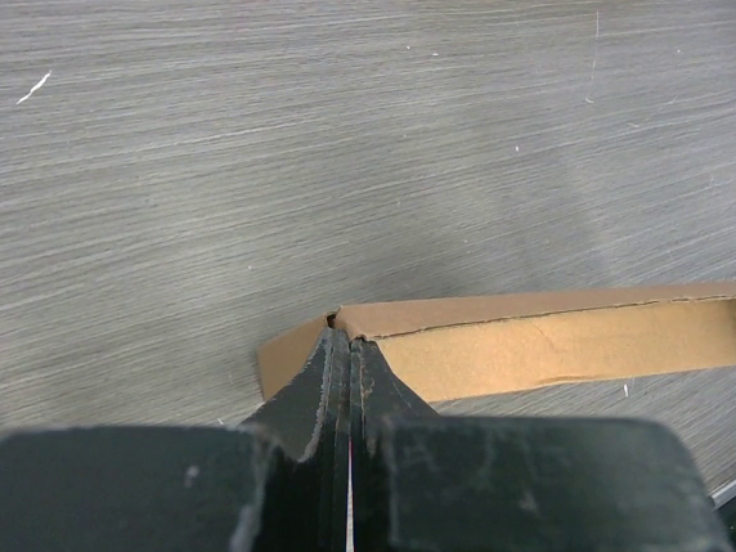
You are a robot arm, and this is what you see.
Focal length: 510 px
Compared with the spot at column 283, row 458, the spot at column 308, row 209 is farther from the lens by 26.6 cm.
Of the two, the spot at column 593, row 54 and the spot at column 124, row 377, the one nearest the camera is the spot at column 124, row 377.
Of the spot at column 689, row 44 and the spot at column 566, row 265, the one with the larger depth is the spot at column 689, row 44.
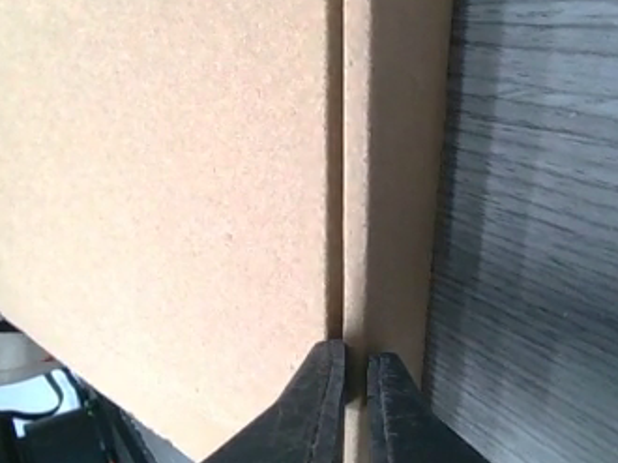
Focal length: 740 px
Compared with the spot at column 405, row 432, the spot at column 77, row 285 is farther from the lens by 13.6 cm.
Of the two, the spot at column 525, row 420 and the spot at column 150, row 452, the one nearest the camera is the spot at column 525, row 420.
Of the spot at column 474, row 179 and the spot at column 113, row 68, the one with the larger depth is the spot at column 113, row 68.
